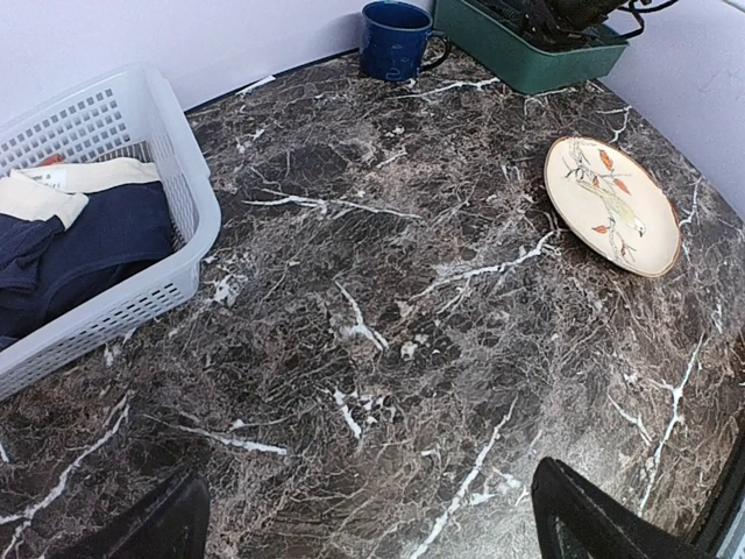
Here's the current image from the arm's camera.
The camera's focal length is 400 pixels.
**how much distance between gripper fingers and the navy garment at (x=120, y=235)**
30.4 centimetres

